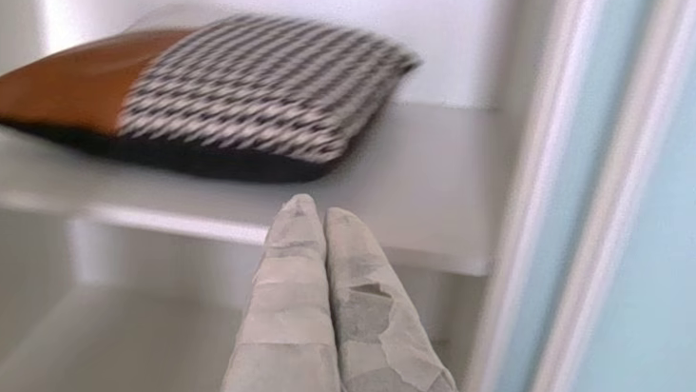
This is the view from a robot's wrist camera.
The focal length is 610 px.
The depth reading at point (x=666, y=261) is 17.5 inches.
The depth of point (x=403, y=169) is 28.7 inches.
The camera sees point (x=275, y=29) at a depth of 30.1 inches.
